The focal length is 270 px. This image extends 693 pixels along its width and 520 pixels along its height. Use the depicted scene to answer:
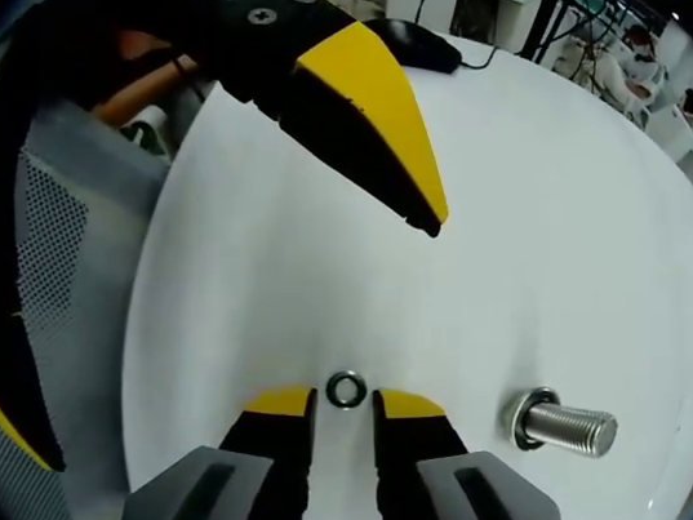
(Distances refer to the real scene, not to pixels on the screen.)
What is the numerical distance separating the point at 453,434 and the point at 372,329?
0.218 ft

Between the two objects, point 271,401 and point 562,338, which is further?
point 562,338

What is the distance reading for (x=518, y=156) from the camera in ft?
0.548

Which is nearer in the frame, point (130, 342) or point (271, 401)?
point (271, 401)

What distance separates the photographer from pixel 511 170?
0.532 ft

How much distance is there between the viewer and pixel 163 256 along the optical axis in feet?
0.467

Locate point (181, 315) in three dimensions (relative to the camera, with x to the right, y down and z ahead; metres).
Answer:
(-0.092, 0.030, 0.131)

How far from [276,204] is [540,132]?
23.1 centimetres

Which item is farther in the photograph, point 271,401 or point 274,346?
point 274,346

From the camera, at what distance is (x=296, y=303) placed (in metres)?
0.133

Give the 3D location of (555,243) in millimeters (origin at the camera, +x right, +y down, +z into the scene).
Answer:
(141, -13, 145)

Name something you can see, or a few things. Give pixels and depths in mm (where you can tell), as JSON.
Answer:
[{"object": "small washer", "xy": [347, 389], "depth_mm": 120}, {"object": "upright bolt", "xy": [562, 427]}]

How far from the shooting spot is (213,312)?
13.2 cm

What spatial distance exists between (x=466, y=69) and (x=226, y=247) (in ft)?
0.887

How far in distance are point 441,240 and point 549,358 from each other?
99 millimetres

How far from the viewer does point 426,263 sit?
14.0 centimetres

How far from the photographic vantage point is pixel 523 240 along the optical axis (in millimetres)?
145

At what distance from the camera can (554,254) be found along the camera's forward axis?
142 mm
